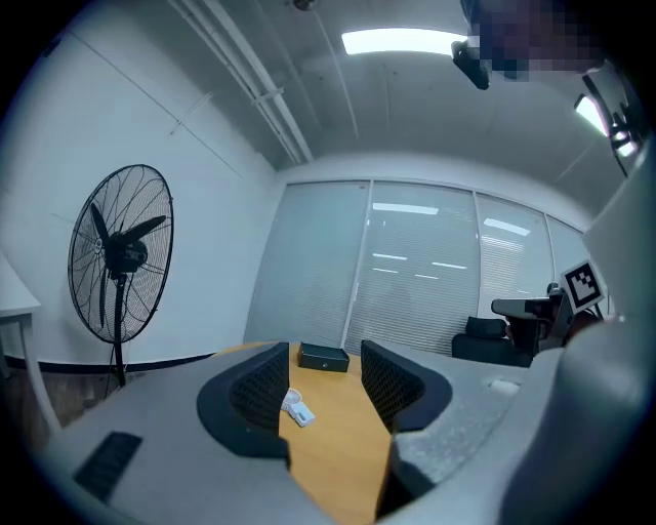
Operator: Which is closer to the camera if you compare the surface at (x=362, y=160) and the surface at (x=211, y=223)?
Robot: surface at (x=211, y=223)
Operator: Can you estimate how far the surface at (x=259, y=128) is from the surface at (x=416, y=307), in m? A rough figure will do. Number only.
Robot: 2.9
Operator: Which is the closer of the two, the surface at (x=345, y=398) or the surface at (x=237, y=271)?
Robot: surface at (x=345, y=398)
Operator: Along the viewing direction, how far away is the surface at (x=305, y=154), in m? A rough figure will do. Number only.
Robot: 1.8
